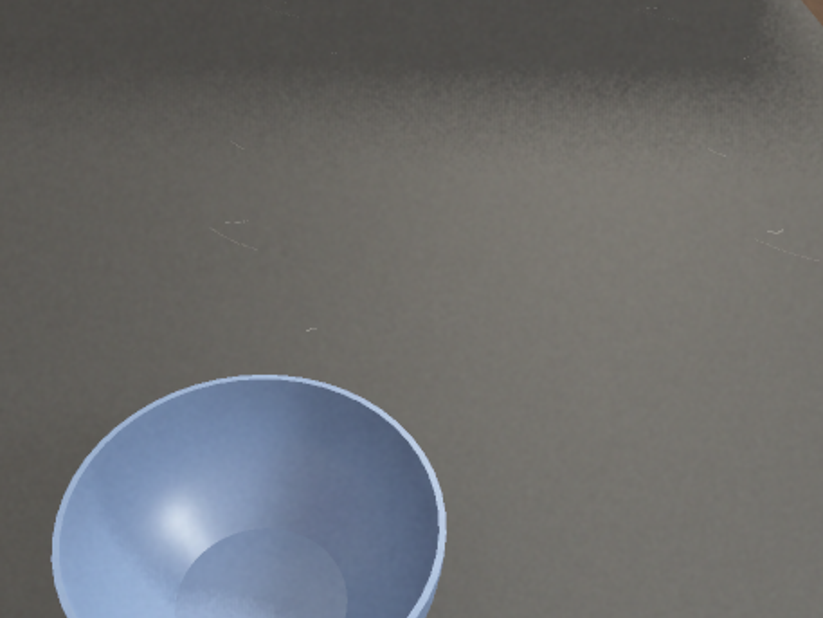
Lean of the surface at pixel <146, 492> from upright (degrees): 31 degrees
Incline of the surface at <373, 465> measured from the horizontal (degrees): 69 degrees
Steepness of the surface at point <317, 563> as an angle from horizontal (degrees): 0 degrees
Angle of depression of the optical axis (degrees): 42 degrees
